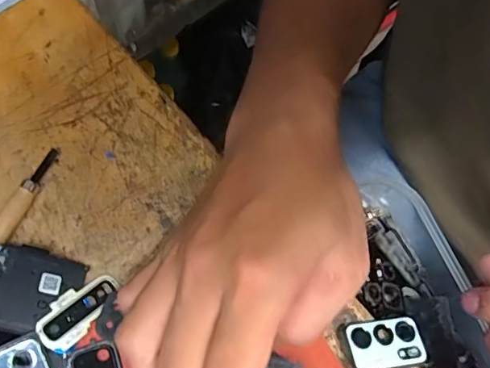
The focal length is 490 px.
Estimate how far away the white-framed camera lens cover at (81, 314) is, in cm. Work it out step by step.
Edge pixels: (106, 275), (48, 349)
True size: about 4.9 cm
Size in the image = sqrt((106 - 48)^2 + (349 - 275)^2) = 94 px
Distance from the camera = focal length * true size / size in the image = 490 * 4.9 / 94 = 25.5 cm
